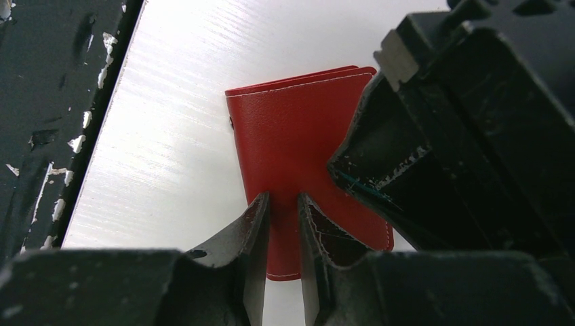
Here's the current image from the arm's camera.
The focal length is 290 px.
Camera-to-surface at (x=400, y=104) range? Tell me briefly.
Maybe 3.4 inches.

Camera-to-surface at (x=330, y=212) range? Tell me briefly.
Maybe 6.2 inches.

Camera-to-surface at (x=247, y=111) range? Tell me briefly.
Maybe 5.5 inches.

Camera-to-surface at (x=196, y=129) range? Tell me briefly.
Maybe 5.9 inches.

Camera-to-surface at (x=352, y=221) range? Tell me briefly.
Maybe 6.3 inches.

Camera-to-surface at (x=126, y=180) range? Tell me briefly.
Maybe 5.7 inches.

